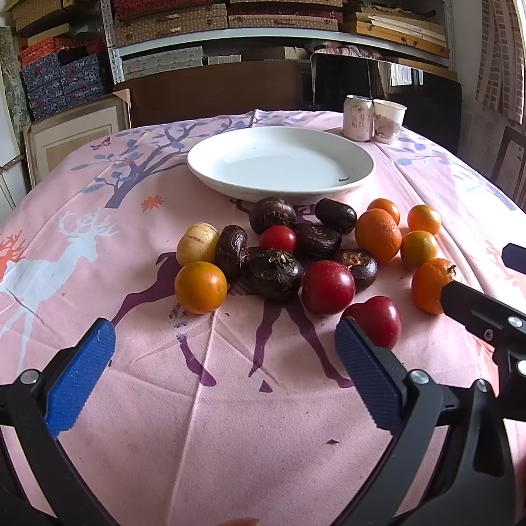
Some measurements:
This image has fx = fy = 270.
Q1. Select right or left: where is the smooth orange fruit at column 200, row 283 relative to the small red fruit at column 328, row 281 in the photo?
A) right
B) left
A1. B

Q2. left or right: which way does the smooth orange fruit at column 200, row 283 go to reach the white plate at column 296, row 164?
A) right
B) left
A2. A

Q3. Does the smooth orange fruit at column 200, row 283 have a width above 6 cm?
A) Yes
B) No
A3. B

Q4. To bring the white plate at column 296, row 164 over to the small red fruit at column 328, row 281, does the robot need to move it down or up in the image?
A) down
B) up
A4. A

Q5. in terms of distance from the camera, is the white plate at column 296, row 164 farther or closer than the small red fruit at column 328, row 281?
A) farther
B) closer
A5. A

